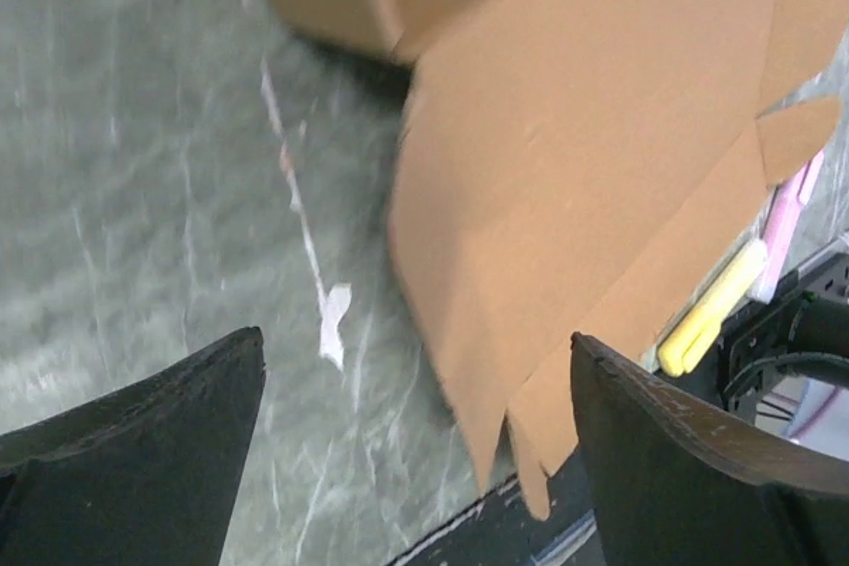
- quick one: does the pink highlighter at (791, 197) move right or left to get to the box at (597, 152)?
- Left
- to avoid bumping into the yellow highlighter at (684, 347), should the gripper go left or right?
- Left
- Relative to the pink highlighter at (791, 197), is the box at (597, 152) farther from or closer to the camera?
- Closer
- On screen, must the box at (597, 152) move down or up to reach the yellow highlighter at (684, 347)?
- Down
